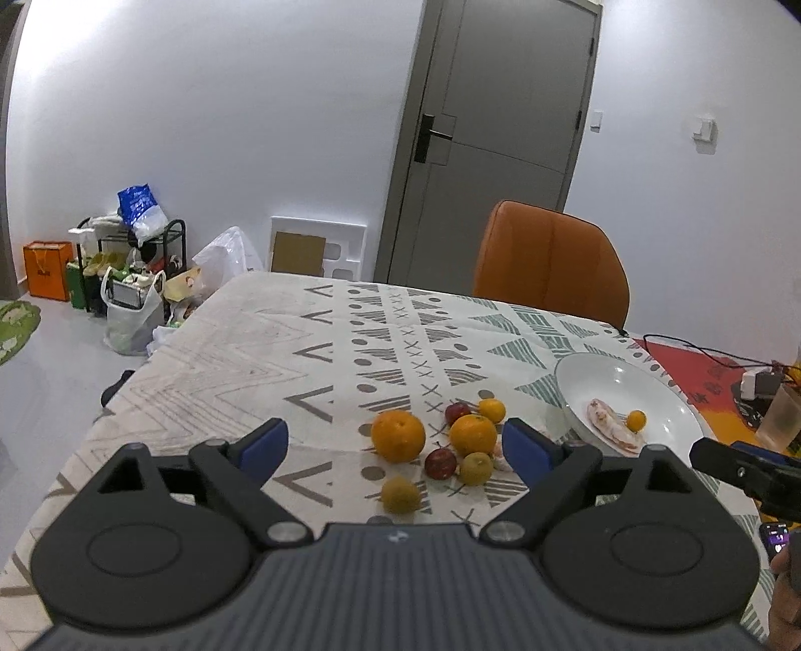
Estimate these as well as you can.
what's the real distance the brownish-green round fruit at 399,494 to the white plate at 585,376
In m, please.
0.289 m.
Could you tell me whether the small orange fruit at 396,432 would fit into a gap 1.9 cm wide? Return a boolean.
False
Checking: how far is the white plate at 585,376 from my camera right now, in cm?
40.7 cm.
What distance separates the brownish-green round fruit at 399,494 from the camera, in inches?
9.3 in.
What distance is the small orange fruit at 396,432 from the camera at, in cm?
27.1 cm.
